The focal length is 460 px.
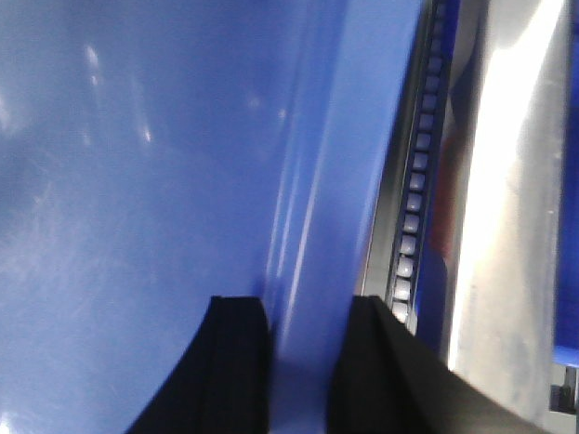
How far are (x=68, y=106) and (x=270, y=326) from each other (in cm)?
13.9

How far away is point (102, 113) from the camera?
18.3cm

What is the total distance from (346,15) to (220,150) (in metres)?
0.095

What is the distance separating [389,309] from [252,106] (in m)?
0.108

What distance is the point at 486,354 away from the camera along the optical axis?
0.575 feet

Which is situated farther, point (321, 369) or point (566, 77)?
point (566, 77)

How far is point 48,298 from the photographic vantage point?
175 millimetres

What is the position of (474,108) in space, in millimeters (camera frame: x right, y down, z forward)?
(83, -49, 203)

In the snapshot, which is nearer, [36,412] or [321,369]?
[321,369]

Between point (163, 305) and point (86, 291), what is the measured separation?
0.097ft

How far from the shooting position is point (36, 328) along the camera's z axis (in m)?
0.176

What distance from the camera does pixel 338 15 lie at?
94 mm

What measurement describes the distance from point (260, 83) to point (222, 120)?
0.021 meters

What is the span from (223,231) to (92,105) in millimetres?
75

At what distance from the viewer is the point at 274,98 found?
0.178m

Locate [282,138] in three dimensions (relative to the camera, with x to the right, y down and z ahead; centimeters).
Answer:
(-0.3, -3.1, 17.7)

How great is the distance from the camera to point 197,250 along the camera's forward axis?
0.175 m

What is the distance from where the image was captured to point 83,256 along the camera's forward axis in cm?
17.6

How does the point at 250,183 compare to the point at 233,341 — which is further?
the point at 250,183

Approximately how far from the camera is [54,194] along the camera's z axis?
0.594ft

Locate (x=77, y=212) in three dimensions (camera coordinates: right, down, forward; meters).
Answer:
(-0.082, -0.002, 0.179)
